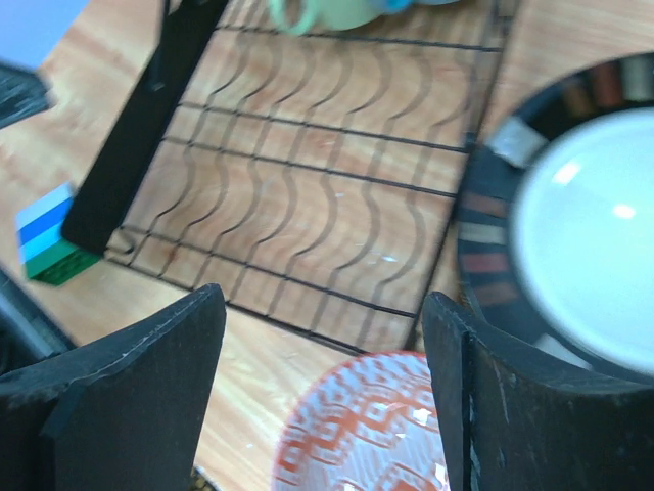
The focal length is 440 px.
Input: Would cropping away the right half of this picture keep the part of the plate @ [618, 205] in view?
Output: No.
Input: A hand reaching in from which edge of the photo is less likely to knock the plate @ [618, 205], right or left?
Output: Left.
